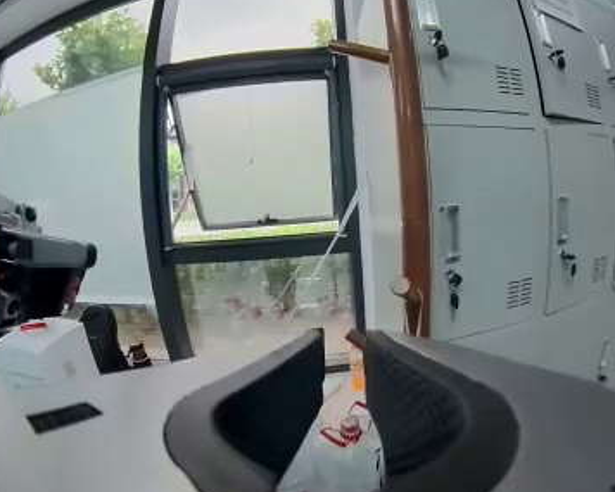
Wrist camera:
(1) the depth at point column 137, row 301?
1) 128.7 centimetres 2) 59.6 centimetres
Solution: 1
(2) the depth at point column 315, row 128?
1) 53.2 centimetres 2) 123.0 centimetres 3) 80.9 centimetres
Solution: 2
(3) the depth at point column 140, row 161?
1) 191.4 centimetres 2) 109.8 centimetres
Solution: 2
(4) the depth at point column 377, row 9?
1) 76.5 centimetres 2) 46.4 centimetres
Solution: 2
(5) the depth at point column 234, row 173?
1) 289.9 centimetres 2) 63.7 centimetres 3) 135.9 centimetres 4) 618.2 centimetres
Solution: 3
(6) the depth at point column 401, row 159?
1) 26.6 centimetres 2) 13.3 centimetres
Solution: 1
